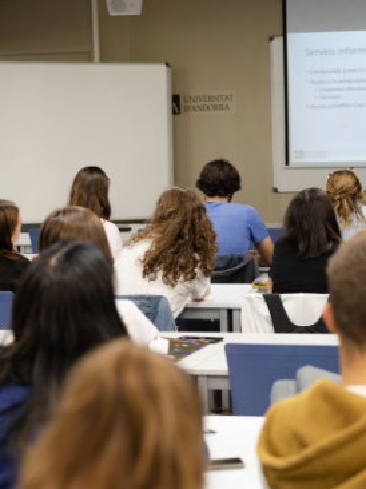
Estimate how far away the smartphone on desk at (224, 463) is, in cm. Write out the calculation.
Endpoints: (208, 464), (244, 462)
Physical span: about 8.3 cm
Span in the image = sqrt((244 - 208)^2 + (464 - 462)^2) = 36 px
Focal length: about 1170 px
Distance = focal length * physical span / span in the image = 1170 * 8.3 / 36 = 269.8 cm
